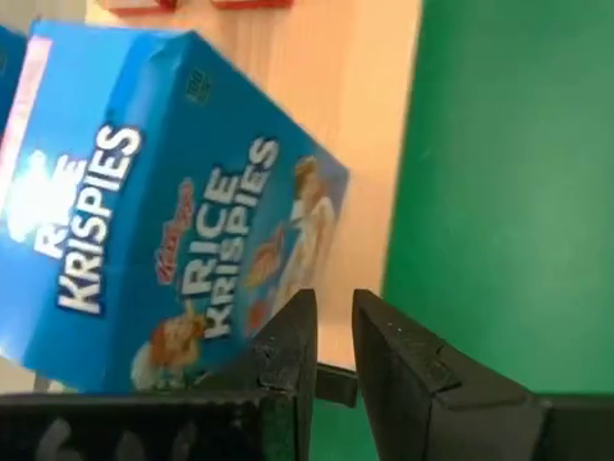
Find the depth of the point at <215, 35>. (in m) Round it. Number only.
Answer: 0.21
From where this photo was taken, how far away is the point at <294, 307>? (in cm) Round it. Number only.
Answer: 9
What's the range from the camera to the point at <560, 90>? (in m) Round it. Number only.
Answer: 0.29
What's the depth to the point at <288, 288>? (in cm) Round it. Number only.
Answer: 15
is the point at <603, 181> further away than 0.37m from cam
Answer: no
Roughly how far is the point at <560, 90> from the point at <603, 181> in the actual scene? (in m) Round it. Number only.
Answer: 0.07
